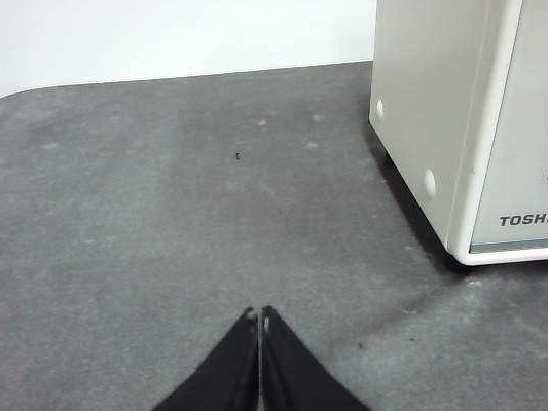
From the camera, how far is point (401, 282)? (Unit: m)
0.298 metres.
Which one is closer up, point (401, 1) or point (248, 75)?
Point (401, 1).
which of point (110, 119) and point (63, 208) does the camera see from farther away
Point (110, 119).
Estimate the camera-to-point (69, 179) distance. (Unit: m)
0.443 metres.
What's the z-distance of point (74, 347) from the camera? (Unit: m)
0.266 metres.
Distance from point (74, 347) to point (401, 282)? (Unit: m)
0.201 metres.
